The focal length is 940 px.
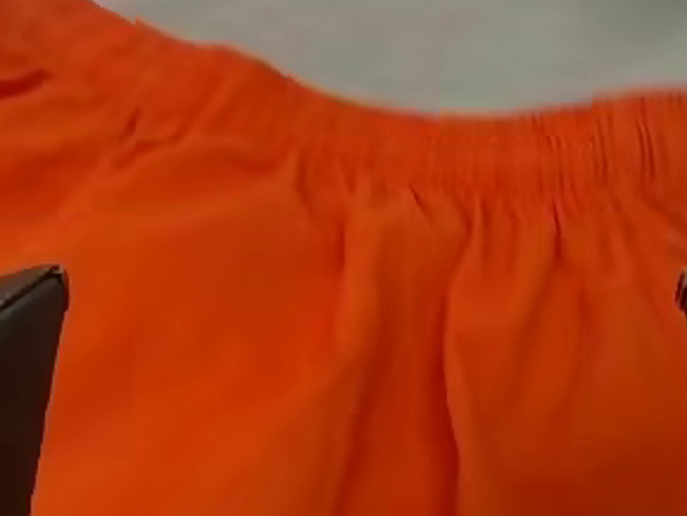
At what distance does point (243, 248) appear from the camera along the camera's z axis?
23.1 cm

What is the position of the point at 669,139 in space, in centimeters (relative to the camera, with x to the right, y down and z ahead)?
(8.3, -3.1, 24.5)

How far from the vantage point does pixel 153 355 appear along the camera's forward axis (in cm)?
21.4

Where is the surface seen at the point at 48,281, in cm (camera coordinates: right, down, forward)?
(-3.1, 0.3, 9.8)

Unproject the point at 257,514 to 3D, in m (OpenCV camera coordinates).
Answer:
(-0.017, 0.052, 0.188)

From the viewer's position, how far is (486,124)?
0.844 ft

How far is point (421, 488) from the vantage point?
197mm

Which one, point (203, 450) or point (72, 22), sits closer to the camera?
point (203, 450)

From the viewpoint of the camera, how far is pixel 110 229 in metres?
0.232

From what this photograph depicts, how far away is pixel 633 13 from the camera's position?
30.8 cm

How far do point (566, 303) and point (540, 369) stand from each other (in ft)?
0.067

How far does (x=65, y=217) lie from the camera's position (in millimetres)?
237

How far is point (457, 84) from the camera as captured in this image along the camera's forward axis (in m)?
0.287

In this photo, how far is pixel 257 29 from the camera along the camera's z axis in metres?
0.300

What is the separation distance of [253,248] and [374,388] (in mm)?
48

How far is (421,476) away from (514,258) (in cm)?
6.2

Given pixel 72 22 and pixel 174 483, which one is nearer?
pixel 174 483

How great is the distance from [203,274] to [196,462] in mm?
49

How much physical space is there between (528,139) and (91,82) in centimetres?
12.1

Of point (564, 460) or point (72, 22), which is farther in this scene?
point (72, 22)

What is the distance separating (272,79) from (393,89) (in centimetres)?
4.1
